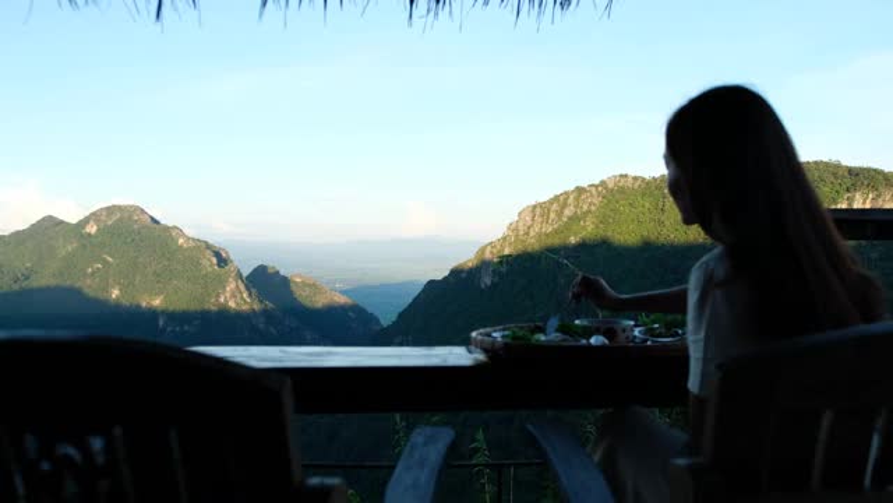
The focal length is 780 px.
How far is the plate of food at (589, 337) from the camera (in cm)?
145.8
